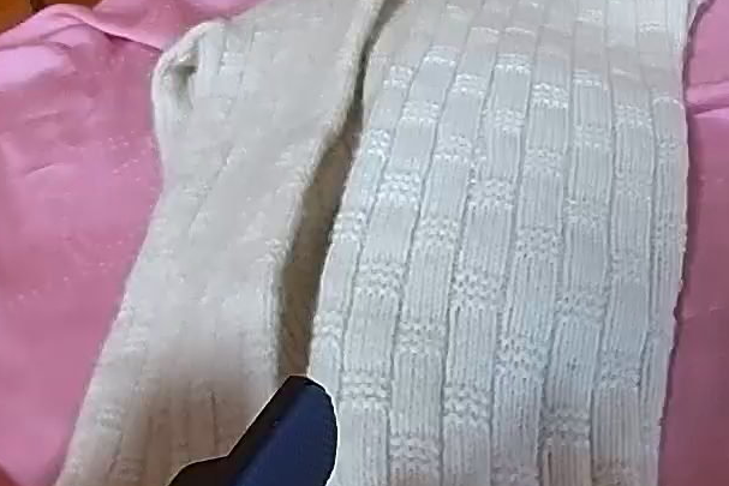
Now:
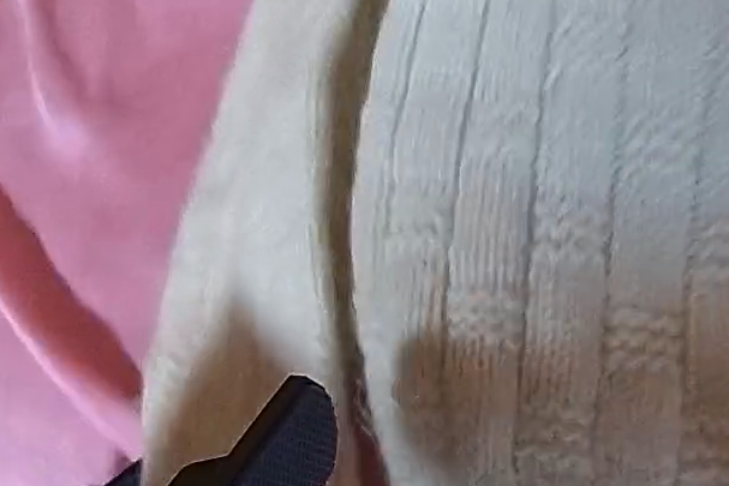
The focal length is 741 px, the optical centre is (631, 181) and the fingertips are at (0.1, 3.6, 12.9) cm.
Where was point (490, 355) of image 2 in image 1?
[423, 478]
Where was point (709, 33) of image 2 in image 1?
[554, 291]
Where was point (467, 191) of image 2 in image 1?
[400, 375]
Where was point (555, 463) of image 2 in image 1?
out of view
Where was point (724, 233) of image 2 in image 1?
[563, 416]
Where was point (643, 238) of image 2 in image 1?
[512, 415]
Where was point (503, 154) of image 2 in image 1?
[423, 354]
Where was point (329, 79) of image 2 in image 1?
[277, 289]
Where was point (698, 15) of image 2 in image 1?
[548, 279]
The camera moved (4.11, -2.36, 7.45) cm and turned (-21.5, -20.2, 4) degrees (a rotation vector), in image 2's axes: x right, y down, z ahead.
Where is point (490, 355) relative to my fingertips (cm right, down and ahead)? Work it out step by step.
Same point in image 1: (423, 478)
Lens distortion: too large to triangulate
Depth ≈ 12.5 cm
Right of the camera = (x - centre x) · depth / focal length = (490 - 631) · 12.5 / 741 = -2.4 cm
Down from the camera = (y - centre y) · depth / focal length = (355 - 181) · 12.5 / 741 = 2.9 cm
From the fingertips = (right, down, depth) - fingertips = (-2.4, 2.9, 12.5) - (0.1, 3.6, 12.9) = (-2.5, -0.7, -0.4) cm
Between the fingers? maybe
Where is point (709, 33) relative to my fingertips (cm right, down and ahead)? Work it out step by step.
Same point in image 1: (554, 291)
Lens distortion: small
Without the rotation = (554, 291) rotated by (21.5, 20.2, -4) degrees = (821, 1)
Parallax in x = 821 - 709 = 112 px
Pixels from centre = 821 - 631 = 190 px
Depth = (focal length · move right - pixels from centre · move ahead) / parallax = (741 · 4.11 - 190 · 7.45) / 112 = (3045.51 - 1415.5) / 112 = 1630.01 / 112 = 14.6 cm
Right of the camera = (x - centre x) · depth / focal length = (709 - 631) · 14.6 / 741 = 1.5 cm
Down from the camera = (y - centre y) · depth / focal length = (33 - 181) · 14.6 / 741 = -2.9 cm
From the fingertips = (right, down, depth) - fingertips = (1.5, -2.9, 14.6) - (0.1, 3.6, 12.9) = (1.4, -6.5, 1.7) cm
Between the fingers? no
